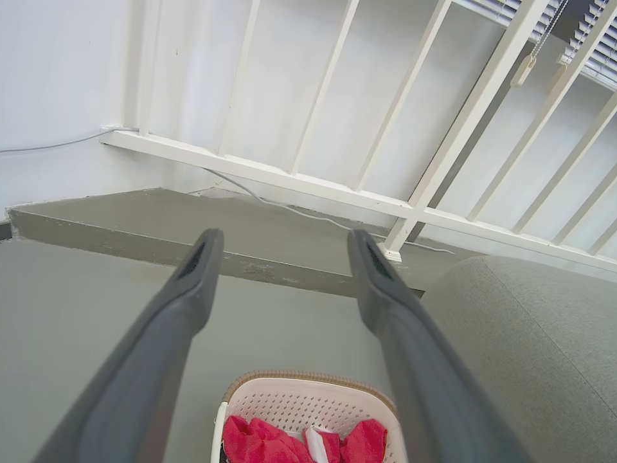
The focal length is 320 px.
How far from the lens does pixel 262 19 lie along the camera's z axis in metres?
0.80

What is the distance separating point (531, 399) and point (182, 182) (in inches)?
36.32

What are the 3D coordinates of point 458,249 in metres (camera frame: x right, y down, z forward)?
(0.575, 0.066, 1.273)

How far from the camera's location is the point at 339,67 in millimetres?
900

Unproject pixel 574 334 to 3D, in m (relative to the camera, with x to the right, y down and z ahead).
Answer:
(0.394, 0.152, 0.493)

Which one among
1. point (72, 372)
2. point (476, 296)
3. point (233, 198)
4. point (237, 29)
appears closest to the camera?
point (72, 372)

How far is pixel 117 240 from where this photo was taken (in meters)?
0.67

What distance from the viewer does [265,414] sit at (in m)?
0.50

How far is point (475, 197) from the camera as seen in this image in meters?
1.16

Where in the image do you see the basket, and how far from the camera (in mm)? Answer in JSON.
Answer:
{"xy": [306, 402], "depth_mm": 503}

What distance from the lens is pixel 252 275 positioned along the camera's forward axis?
2.607 ft

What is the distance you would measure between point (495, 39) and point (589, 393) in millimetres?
913

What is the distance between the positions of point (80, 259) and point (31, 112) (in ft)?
1.04

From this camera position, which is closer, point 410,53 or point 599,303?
point 599,303

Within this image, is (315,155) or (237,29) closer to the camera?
(237,29)

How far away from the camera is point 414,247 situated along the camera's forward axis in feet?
3.73

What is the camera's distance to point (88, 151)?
2.135 ft

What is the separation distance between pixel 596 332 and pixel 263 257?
0.62 meters
